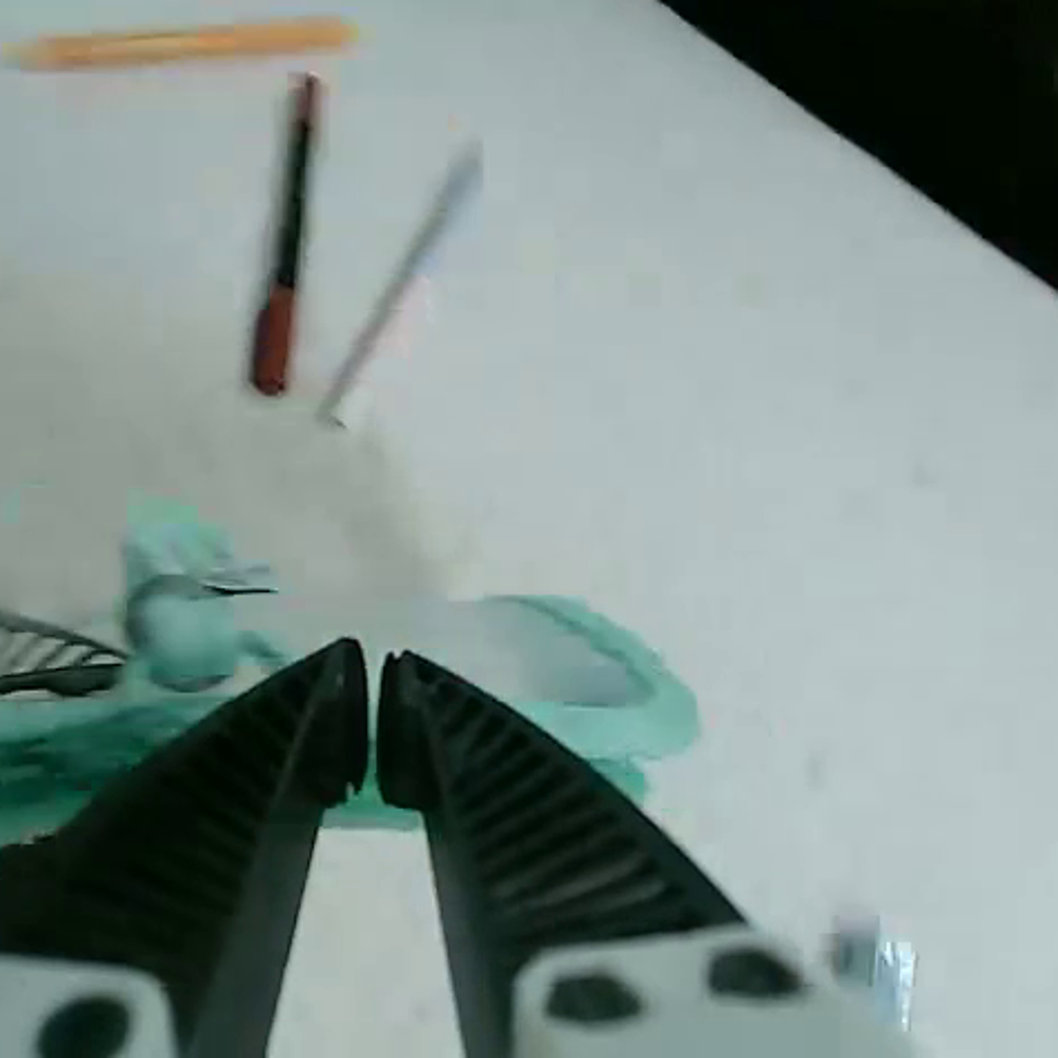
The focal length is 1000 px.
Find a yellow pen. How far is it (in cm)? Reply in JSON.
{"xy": [179, 41], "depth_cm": 40.4}
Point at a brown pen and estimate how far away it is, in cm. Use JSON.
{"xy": [283, 241], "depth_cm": 38.5}
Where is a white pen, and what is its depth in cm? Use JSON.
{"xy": [404, 288], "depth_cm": 39.2}
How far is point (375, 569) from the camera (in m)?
0.359
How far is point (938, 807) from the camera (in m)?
0.368
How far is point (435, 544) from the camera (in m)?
0.365
